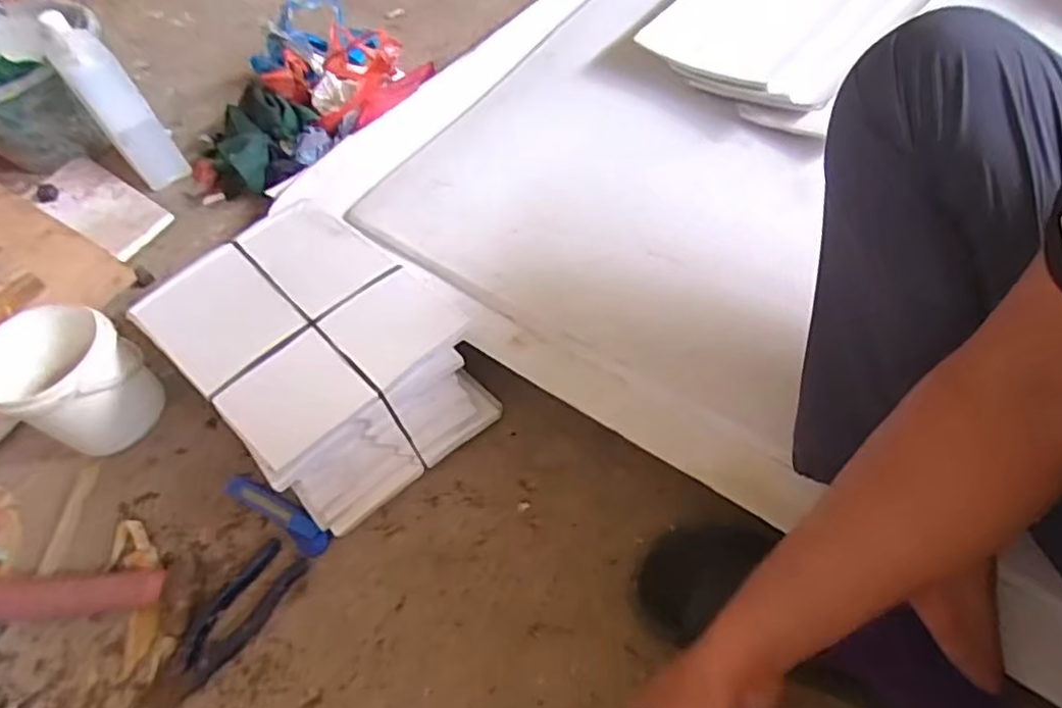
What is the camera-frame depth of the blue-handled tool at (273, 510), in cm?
67.5
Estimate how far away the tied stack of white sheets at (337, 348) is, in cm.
69.9
